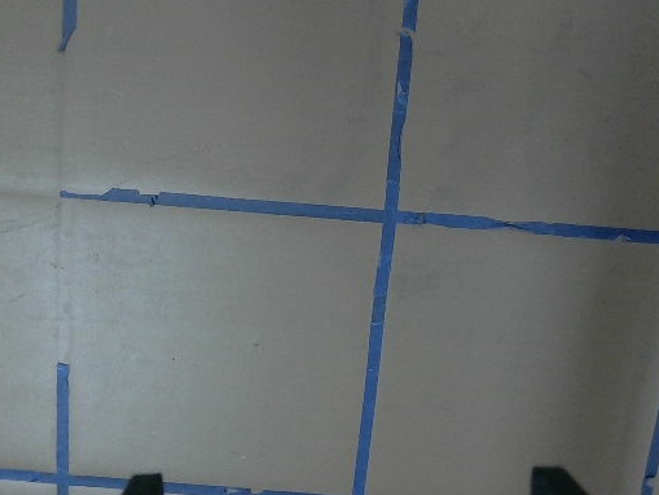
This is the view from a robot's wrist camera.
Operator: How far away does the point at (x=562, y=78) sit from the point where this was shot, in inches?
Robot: Depth: 17.6 in.
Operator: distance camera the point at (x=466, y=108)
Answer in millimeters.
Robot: I'd say 448 mm.
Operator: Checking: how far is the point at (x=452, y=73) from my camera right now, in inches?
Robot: 17.5 in.
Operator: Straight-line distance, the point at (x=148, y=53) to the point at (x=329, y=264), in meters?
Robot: I'd say 0.204 m.
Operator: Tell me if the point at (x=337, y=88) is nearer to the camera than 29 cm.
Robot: No
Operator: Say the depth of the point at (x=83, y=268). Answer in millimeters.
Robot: It's 456 mm away.
